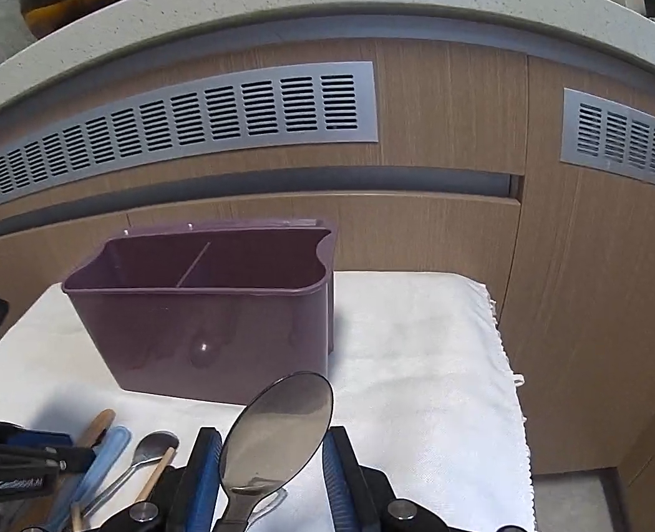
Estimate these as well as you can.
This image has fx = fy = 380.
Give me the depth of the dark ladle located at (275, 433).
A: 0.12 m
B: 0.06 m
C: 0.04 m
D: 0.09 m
A: 0.12 m
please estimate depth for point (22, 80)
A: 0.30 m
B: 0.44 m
A: 0.30 m
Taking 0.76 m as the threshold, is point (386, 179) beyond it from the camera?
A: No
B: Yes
A: No
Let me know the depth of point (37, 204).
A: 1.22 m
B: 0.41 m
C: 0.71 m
B: 0.41 m
